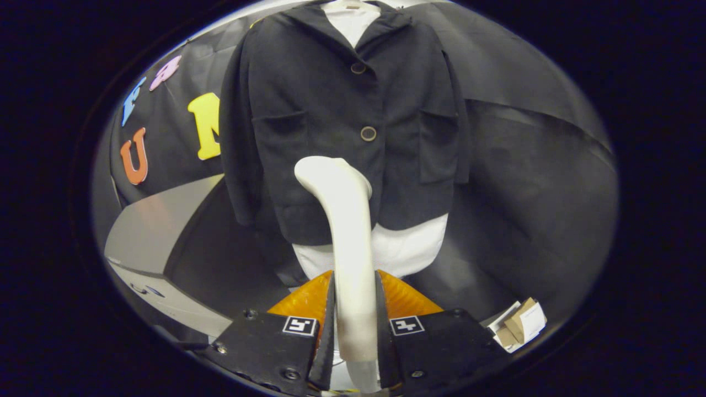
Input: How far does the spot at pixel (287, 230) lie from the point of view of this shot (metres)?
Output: approx. 0.29 m
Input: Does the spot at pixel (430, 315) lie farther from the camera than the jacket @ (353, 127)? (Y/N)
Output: N
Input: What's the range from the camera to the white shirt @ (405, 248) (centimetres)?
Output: approx. 35 cm
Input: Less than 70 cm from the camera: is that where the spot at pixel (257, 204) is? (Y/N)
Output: Y
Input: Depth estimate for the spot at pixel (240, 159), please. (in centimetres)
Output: approx. 25 cm
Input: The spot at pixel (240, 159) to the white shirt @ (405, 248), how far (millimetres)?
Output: approx. 378 mm
